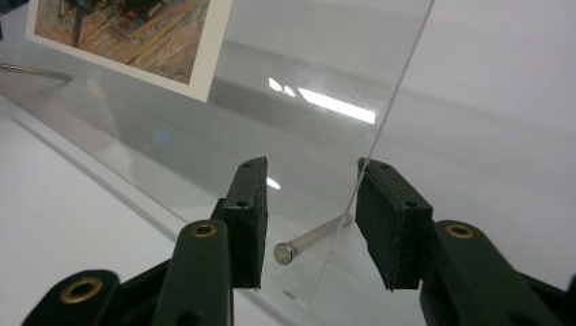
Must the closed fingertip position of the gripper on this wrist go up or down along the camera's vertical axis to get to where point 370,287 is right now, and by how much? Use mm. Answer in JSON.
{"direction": "down", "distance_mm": 54}

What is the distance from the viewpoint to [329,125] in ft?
0.672

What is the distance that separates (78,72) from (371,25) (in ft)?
0.961

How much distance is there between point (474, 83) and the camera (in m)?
0.207

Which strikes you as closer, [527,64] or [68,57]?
[527,64]

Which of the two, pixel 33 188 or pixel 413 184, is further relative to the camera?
pixel 33 188

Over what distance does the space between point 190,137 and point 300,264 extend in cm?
12.5

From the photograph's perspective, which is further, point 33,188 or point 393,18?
point 393,18

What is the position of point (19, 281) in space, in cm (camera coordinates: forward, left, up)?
(17.1, 15.6, -7.0)

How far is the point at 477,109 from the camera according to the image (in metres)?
0.194

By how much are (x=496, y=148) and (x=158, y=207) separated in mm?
210

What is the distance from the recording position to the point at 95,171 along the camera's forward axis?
8.42 inches

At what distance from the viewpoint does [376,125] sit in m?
0.199

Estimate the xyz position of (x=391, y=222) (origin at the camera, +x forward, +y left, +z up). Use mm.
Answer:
(75, -27, -15)

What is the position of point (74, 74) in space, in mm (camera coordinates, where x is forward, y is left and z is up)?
(299, 218, 90)

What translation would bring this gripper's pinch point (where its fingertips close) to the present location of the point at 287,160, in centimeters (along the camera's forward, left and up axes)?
(8.1, 0.9, 0.8)

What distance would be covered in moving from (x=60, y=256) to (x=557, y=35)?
37.5cm

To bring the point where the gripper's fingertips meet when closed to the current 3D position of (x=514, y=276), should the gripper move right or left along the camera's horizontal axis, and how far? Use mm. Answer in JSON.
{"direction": "right", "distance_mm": 32}

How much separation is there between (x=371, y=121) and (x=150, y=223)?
157 millimetres

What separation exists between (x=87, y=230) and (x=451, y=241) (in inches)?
8.04

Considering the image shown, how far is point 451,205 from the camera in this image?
160 millimetres

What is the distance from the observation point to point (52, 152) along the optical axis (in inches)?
9.17

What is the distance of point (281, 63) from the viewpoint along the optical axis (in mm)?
253

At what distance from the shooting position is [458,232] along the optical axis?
68mm

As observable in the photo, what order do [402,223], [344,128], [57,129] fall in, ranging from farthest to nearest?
[57,129]
[344,128]
[402,223]

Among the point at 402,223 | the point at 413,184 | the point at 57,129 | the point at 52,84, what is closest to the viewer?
the point at 402,223

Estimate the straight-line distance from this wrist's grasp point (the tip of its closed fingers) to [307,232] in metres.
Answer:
0.059
